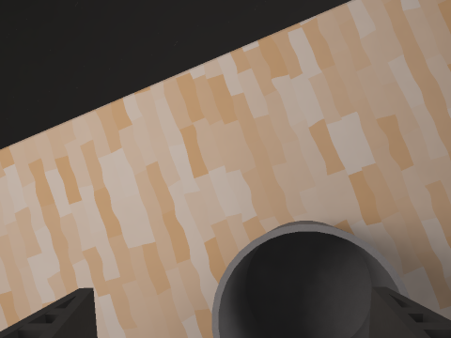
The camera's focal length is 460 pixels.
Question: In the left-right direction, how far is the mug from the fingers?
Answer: right: 4.7 centimeters

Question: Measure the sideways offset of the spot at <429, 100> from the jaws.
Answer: right: 12.8 centimeters

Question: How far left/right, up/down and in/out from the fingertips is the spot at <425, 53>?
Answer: right: 12.6 centimeters, then up: 6.2 centimeters, then forward: 21.8 centimeters

